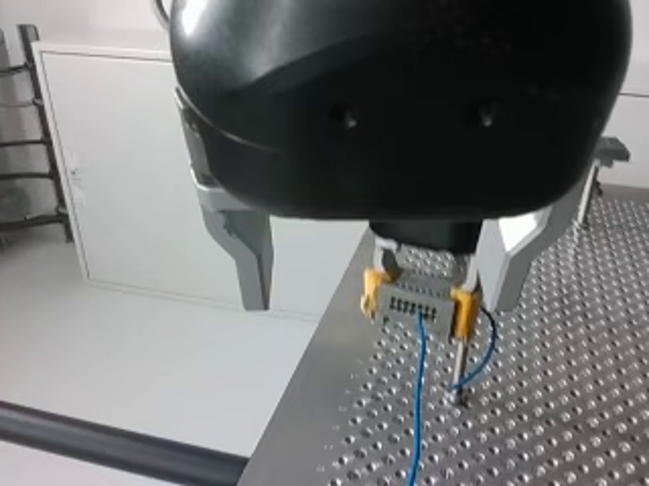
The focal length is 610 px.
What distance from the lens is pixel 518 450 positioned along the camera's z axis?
1.428ft

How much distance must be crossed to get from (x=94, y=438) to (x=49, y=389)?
1146mm

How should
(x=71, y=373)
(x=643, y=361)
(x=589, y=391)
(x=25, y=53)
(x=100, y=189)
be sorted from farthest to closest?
(x=25, y=53) > (x=100, y=189) > (x=71, y=373) > (x=643, y=361) > (x=589, y=391)

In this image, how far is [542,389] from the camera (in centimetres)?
49.2

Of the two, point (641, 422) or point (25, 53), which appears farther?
point (25, 53)

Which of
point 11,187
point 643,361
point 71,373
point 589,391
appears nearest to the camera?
point 589,391

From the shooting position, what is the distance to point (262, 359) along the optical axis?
5.258ft

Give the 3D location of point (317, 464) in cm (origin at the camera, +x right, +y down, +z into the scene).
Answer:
(-0.5, 15.3, 42.0)

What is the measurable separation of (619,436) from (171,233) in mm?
1446

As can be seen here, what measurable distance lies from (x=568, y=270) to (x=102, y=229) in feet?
4.71

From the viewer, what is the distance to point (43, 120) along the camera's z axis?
75.34 inches

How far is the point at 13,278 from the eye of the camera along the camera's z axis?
75.91 inches

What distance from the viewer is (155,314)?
1.77m

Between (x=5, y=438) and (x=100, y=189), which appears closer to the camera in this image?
(x=5, y=438)

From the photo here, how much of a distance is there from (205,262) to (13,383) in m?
0.57

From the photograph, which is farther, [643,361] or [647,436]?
[643,361]

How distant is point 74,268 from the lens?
6.531ft

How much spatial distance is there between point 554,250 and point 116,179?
129.1 cm

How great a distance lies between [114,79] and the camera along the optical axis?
5.051 ft

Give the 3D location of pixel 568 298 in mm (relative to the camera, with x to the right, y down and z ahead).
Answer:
(245, 56, 615)

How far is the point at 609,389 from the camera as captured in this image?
0.49m

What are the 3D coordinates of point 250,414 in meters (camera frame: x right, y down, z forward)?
(-0.172, 0.399, 1.426)

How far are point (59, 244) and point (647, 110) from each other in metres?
1.81
